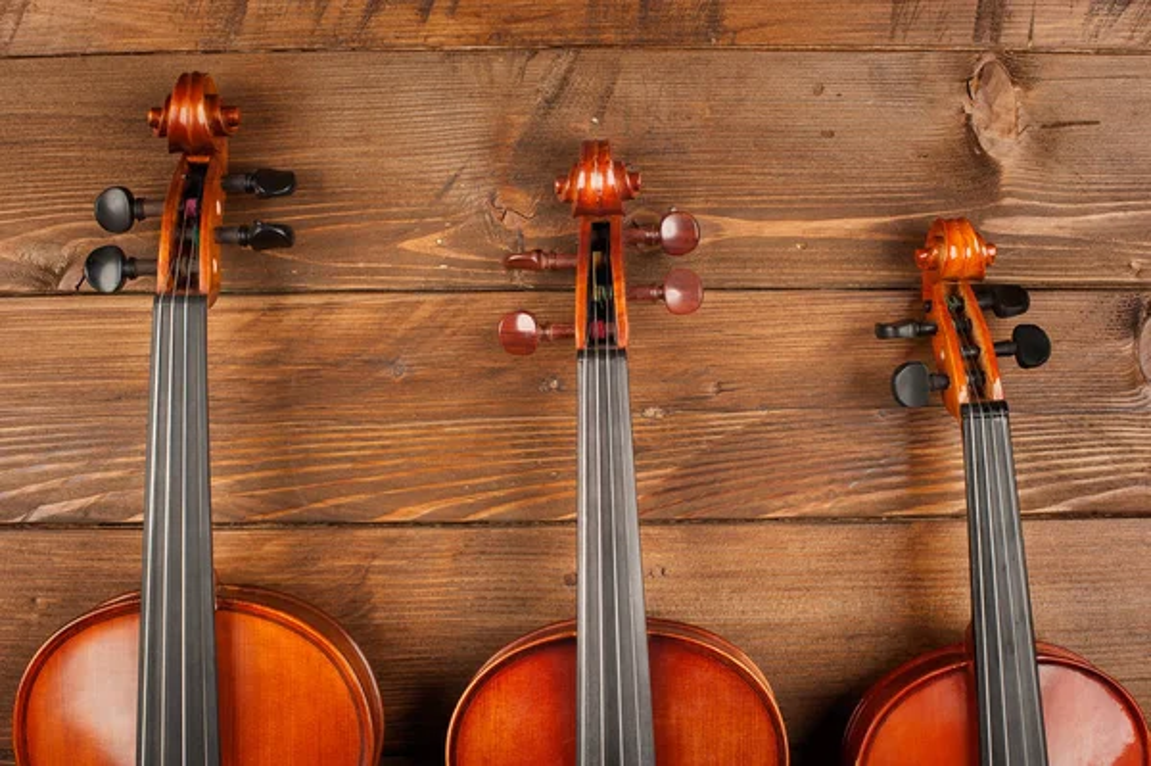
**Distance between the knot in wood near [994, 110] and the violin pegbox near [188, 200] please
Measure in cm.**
39.7

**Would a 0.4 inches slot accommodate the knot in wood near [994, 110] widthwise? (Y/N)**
N

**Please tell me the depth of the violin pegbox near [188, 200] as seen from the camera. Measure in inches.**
27.7

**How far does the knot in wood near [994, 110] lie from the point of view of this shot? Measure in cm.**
79.1

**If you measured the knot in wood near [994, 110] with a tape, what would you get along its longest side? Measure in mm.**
50

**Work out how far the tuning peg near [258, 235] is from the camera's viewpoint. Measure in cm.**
69.4

